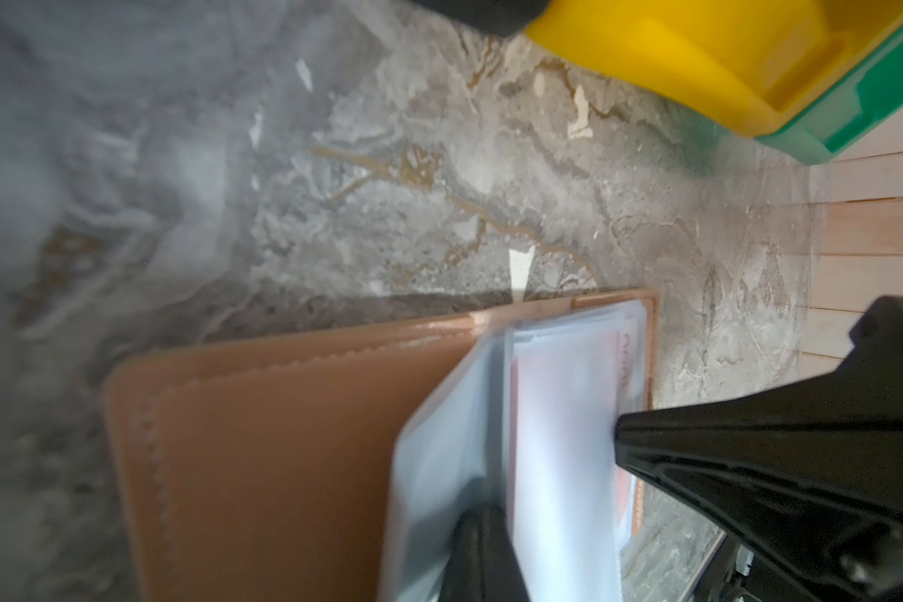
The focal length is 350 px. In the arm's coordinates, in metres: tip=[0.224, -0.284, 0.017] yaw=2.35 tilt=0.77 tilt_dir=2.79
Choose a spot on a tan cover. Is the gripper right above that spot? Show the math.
Tan cover: pixel (253, 431)
Spot straight below the gripper: (470, 515)
Offset right in the picture ≈ -0.048 m
Offset up in the picture ≈ 0.039 m
Picture right, in the arm's axes = (cos(yaw), sin(yaw)) = (cos(2.35), sin(2.35)) = (-0.703, 0.711)
Picture up, in the arm's axes = (-sin(yaw), cos(yaw)) = (-0.711, -0.703)
Move = offset right × picture right + offset up × picture up = -0.048 × (-0.703, 0.711) + 0.039 × (-0.711, -0.703) = (0.006, -0.062) m
Goal = tip + move = (0.224, -0.284) + (0.006, -0.062) = (0.230, -0.346) m
Length of the move = √(0.006² + (-0.062)²) = 0.062 m
Lined up (within 0.02 m)? 0.062 ≥ 0.02, so no
